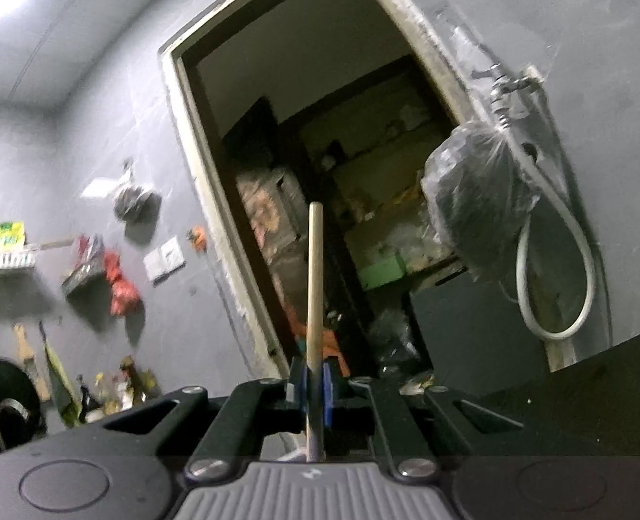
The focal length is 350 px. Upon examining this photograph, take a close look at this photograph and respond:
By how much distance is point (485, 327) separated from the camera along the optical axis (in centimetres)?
102.7

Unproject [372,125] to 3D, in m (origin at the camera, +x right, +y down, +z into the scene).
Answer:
(0.324, -0.829, 2.059)

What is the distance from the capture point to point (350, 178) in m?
2.14

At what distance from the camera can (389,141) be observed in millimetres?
2027

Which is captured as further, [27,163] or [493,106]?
[27,163]

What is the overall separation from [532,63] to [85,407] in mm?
1611

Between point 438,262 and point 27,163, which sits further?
point 438,262

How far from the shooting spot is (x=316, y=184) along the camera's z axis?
206.1cm

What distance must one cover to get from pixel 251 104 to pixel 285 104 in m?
0.24

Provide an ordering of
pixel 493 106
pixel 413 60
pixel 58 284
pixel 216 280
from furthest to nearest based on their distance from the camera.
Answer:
pixel 413 60
pixel 58 284
pixel 216 280
pixel 493 106

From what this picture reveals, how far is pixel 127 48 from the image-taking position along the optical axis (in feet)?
3.69

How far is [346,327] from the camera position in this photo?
5.492 ft

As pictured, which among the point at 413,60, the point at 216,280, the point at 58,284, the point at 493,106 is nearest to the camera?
the point at 493,106

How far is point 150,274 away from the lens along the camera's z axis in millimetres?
1081

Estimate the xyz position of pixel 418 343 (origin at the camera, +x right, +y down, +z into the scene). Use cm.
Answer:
(50.1, 41.7, 171.7)

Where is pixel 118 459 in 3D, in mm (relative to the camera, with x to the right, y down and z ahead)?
(-37, 36, 49)

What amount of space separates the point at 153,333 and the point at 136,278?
20.1 centimetres

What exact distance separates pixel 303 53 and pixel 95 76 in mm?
1079

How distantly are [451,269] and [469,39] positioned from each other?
1438mm

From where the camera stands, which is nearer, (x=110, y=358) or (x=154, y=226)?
(x=154, y=226)

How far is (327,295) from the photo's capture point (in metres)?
1.73

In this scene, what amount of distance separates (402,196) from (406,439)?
2027mm

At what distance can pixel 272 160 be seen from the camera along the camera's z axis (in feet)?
5.90
